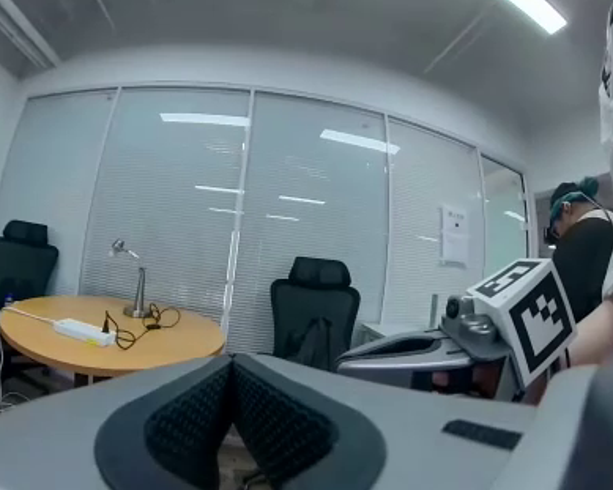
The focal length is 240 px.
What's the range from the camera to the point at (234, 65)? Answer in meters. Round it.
1.57 m
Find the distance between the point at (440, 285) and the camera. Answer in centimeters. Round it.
193 cm
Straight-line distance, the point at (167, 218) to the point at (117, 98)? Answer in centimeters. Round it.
114 cm
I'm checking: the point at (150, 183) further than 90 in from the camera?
Nope
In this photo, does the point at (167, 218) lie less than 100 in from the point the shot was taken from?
Yep
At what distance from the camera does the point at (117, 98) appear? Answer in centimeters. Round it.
128 cm
